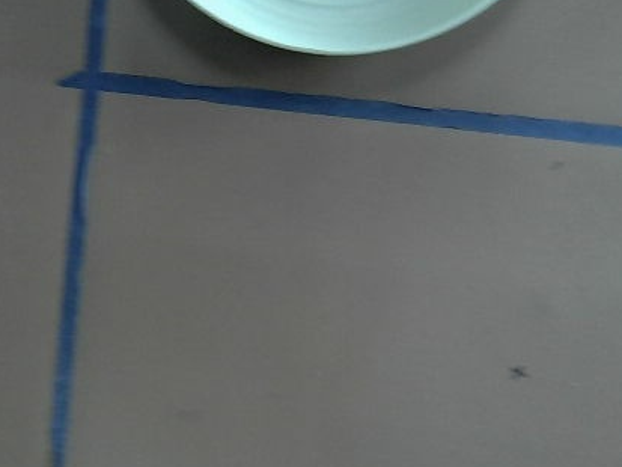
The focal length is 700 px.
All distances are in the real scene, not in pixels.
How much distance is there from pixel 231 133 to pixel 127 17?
84mm

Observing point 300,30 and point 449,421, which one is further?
point 449,421

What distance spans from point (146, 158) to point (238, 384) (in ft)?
0.431

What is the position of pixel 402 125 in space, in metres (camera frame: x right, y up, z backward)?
(0.047, 0.056, -0.366)

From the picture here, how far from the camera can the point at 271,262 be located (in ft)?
1.215

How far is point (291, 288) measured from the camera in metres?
0.370

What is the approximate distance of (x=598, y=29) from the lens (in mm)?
361

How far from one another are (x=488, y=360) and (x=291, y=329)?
4.07 inches

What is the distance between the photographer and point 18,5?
14.50 inches

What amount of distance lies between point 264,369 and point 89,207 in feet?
0.425

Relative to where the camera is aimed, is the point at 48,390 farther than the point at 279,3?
Yes

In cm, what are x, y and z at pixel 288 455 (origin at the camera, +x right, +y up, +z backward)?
(-1.2, -11.9, -37.4)

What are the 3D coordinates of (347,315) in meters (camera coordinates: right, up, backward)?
(0.019, -0.043, -0.370)

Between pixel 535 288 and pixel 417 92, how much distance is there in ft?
0.385

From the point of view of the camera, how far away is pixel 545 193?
365 mm

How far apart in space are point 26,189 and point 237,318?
0.136 m

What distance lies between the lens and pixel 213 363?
373 millimetres

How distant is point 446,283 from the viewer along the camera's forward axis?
0.368 meters

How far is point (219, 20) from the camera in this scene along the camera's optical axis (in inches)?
13.29

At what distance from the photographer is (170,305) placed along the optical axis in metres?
0.373

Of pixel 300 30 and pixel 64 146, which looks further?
pixel 64 146
